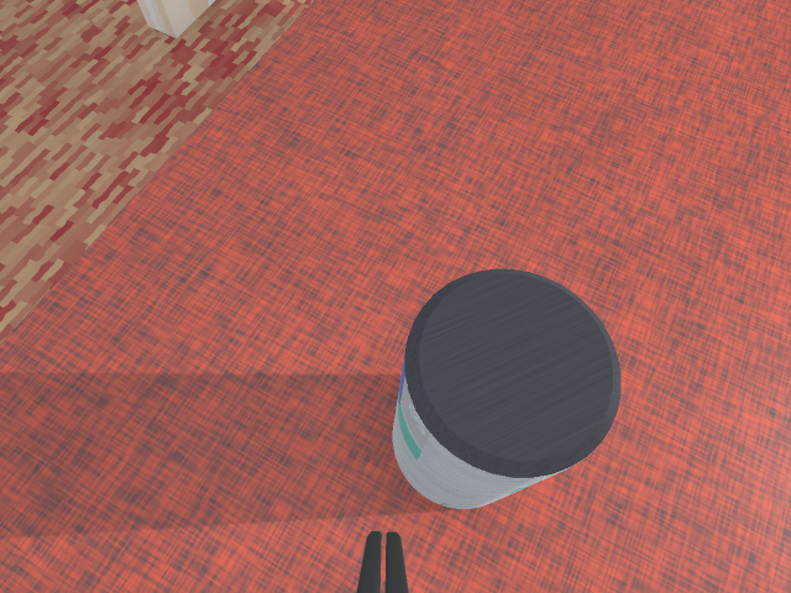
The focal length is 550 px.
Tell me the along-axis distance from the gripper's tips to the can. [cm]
4.4 centimetres
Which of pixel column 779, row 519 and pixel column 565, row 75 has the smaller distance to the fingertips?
pixel column 779, row 519
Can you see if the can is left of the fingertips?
no
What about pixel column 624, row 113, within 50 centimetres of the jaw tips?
yes
